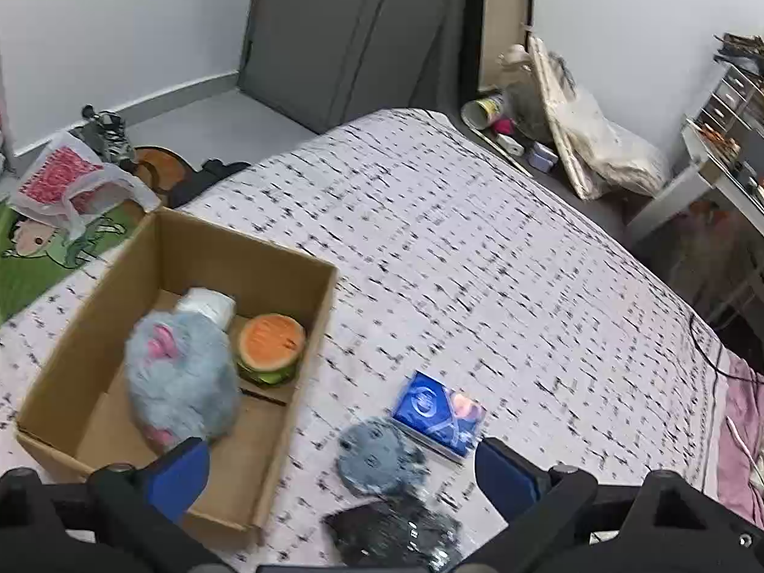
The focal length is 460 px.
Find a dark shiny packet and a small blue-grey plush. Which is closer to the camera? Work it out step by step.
Dark shiny packet: pixel (395, 529), depth ≈ 29.4 cm
Small blue-grey plush: pixel (376, 456), depth ≈ 33.2 cm
Compare the depths: 29.4 < 33.2
Closer: dark shiny packet
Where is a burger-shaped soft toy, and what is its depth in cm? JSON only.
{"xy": [271, 349], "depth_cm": 33.9}
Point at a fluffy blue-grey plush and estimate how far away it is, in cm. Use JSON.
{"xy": [181, 377], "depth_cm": 27.8}
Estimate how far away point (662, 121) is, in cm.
80.7
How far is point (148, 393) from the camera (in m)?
0.266
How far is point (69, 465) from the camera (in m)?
0.204
